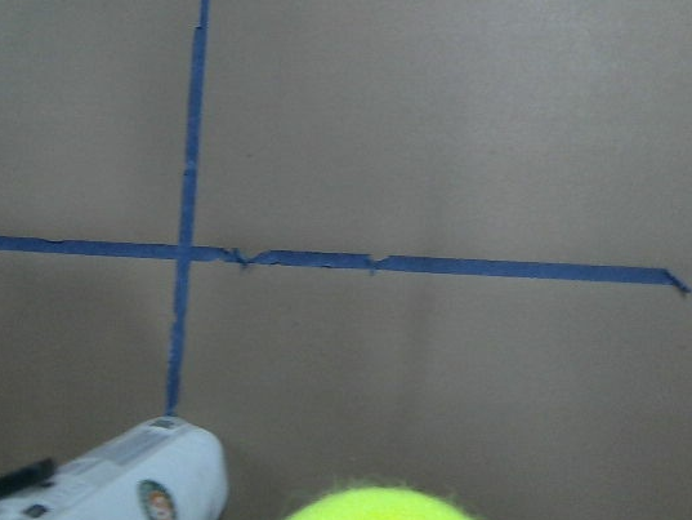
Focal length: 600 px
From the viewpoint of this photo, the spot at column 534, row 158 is 386mm away.
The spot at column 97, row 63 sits 425mm from the camera.
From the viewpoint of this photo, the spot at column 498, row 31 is 397mm away.
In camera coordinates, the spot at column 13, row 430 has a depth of 402mm.
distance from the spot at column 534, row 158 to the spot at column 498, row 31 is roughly 89mm
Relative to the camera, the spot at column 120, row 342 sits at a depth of 401mm.
